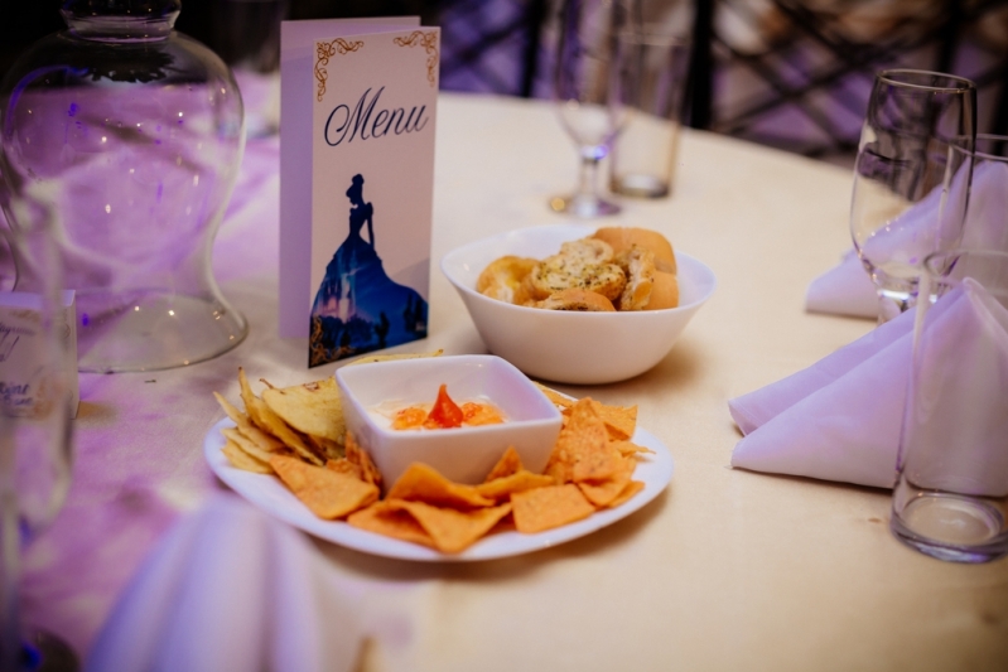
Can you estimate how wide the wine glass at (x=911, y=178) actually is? about 7.6cm
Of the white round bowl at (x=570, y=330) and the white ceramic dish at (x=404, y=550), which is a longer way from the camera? the white round bowl
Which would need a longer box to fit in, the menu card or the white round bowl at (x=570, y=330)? the menu card
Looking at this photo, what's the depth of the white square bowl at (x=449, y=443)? about 78.4cm
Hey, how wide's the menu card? about 10.0cm
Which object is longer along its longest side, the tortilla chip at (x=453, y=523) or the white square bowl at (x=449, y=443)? the white square bowl
